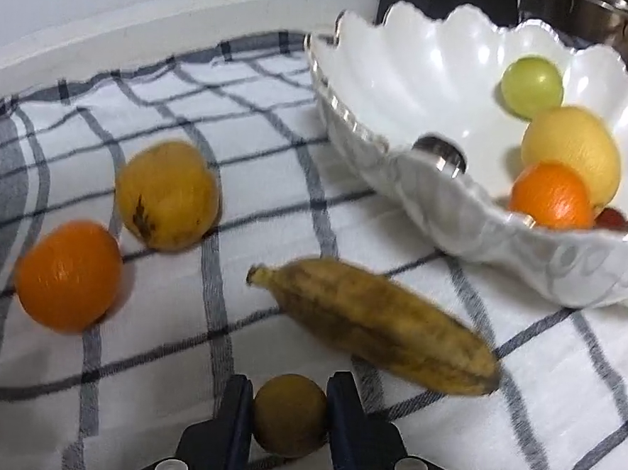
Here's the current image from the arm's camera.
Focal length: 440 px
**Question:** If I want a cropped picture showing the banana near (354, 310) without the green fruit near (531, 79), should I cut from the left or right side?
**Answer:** Right

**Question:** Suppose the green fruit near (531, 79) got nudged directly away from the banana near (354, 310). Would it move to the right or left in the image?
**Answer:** Right

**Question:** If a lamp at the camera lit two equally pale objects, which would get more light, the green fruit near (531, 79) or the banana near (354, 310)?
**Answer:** The banana

